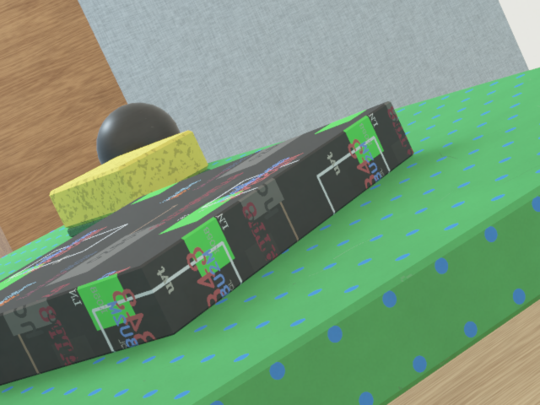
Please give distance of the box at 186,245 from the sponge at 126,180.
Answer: approx. 386 mm
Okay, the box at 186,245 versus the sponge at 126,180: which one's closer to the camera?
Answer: the box
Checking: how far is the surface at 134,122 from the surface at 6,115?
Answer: approx. 1147 mm
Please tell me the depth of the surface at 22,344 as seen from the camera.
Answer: approx. 504 mm
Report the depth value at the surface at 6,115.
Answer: approx. 2101 mm
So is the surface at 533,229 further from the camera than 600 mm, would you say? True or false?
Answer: false
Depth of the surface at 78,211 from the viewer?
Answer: approx. 914 mm
